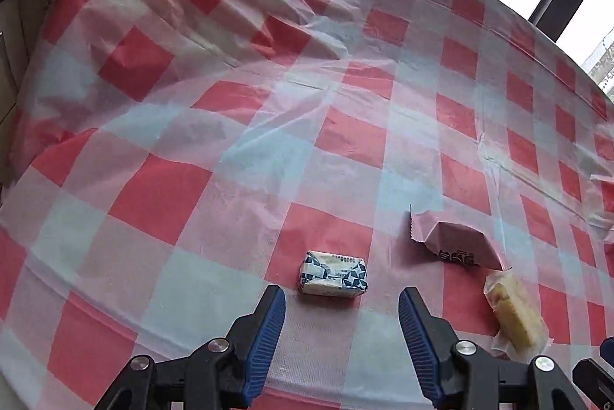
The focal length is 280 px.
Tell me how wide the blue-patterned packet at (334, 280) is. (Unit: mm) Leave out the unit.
23

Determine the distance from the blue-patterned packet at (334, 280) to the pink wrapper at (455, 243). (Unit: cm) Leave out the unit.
9

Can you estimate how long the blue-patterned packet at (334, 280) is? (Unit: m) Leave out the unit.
0.04

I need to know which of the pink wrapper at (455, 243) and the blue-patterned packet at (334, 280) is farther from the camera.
pink wrapper

